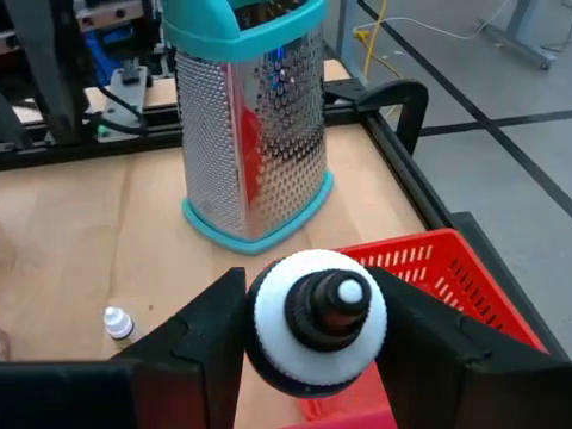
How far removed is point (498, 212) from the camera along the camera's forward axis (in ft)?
5.03

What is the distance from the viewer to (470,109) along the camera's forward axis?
2.02m

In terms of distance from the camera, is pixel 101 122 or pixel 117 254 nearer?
pixel 117 254

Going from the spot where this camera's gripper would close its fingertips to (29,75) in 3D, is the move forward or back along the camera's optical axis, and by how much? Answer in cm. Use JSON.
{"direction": "forward", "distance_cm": 10.3}

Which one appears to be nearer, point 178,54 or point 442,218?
point 178,54

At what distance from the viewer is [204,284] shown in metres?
0.33

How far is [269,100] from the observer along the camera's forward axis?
0.914 feet

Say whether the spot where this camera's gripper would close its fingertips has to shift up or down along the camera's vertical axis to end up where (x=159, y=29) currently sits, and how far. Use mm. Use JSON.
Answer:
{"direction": "up", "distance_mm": 139}

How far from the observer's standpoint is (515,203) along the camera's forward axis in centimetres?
156.8

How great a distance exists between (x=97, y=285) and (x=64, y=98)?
0.22 metres

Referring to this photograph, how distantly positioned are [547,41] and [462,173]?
1558mm

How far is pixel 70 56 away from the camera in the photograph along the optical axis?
0.662ft

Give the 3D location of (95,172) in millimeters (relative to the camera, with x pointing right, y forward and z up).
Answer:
(-223, 439, 50)

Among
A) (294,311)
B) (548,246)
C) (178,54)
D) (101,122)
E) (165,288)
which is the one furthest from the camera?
(548,246)

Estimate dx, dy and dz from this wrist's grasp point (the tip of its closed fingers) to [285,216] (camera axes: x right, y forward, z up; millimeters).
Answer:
(-6, 253, 17)

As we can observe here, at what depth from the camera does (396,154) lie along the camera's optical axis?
17.13 inches

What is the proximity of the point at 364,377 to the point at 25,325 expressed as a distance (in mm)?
274

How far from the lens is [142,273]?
34.1cm

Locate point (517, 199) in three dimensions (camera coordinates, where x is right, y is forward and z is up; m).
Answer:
(0.921, 1.579, 0.059)

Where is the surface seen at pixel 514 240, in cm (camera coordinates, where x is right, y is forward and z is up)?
(82.8, 144.0, -9.3)

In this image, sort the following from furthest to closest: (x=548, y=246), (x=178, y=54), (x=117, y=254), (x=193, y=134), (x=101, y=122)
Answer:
(x=548, y=246)
(x=101, y=122)
(x=117, y=254)
(x=193, y=134)
(x=178, y=54)

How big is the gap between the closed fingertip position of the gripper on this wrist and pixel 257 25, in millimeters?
201

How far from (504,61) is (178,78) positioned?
2.65 metres

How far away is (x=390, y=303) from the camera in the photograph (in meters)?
0.09

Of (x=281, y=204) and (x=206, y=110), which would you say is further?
(x=281, y=204)

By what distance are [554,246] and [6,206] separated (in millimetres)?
1626

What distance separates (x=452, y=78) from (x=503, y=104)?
1.130 feet
